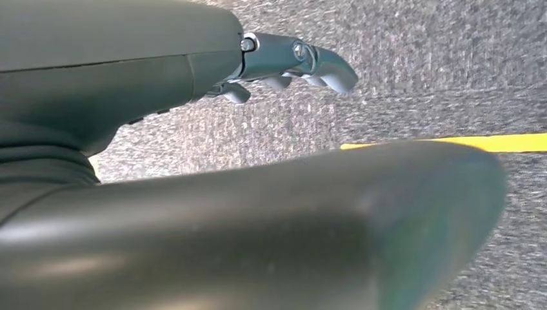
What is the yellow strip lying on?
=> The yellow strip is on the grey speckled floor.
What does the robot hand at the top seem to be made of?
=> Metal and hard plastic
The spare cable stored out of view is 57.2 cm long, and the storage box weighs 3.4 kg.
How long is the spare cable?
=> The spare cable is 57.2 cm long.
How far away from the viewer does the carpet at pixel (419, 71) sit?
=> 15.6 in.
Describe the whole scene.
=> The view looks down on a grey, speckled floor that resembles carpet, with a yellow strip at the right. A dark robot arm comes in from the left, ending in a hand with jointed, curved fingers. A large, smooth dark part fills much of the lower area.
